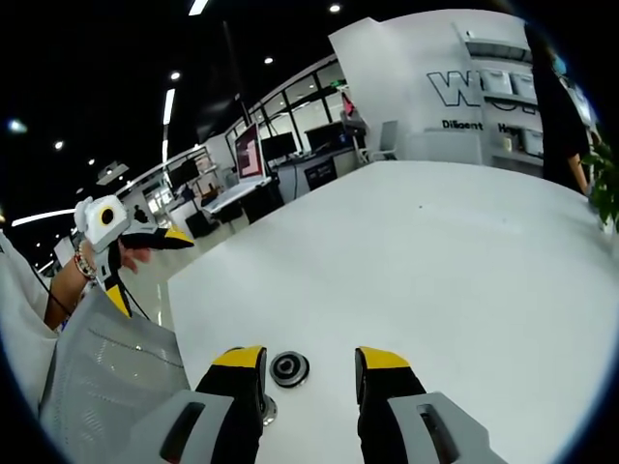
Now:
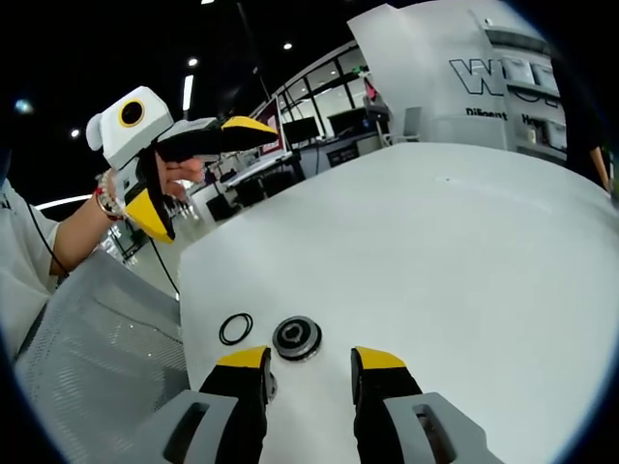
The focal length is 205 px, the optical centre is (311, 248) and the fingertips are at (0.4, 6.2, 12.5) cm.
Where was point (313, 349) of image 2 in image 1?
[304, 378]
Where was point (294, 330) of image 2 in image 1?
[287, 363]
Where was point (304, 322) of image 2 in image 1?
[294, 357]
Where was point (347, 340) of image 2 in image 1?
[336, 366]
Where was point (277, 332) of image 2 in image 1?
[272, 364]
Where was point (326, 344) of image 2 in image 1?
[316, 372]
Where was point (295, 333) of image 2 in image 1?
[288, 367]
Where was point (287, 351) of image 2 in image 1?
[282, 381]
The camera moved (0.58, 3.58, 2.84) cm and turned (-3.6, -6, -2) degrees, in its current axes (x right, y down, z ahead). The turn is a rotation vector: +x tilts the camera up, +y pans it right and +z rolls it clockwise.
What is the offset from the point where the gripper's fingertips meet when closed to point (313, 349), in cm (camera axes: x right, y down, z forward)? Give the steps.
In image 1: (304, 378)
Lens distortion: too large to triangulate
Depth by eye ≈ 15.7 cm
Right of the camera ≈ 0.2 cm
Down from the camera ≈ 8.5 cm
From the fingertips = (right, down, depth) - fingertips = (0.2, 8.5, 15.7) - (0.4, 6.2, 12.5) = (-0.2, 2.3, 3.2) cm
Is that point where the fingertips would close? no
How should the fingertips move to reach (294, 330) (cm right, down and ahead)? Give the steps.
In image 1: (287, 363)
Lens distortion: too large to triangulate
Depth by eye ≈ 16.9 cm
Right of the camera ≈ -1.5 cm
Down from the camera ≈ 7.2 cm
From the fingertips = (right, down, depth) - fingertips = (-1.5, 7.2, 16.9) - (0.4, 6.2, 12.5) = (-1.9, 1.0, 4.4) cm
Is that point where the fingertips would close? no
